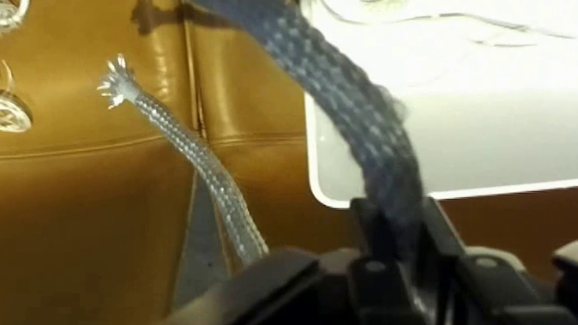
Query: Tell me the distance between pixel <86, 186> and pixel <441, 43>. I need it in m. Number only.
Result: 0.347
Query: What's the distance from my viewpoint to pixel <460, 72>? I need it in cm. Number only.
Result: 59.6
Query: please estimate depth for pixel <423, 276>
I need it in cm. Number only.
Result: 14.9
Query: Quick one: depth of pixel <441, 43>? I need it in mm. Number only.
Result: 578
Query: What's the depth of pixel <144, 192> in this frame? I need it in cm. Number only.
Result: 55.3
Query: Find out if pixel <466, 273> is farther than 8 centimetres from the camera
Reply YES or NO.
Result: YES
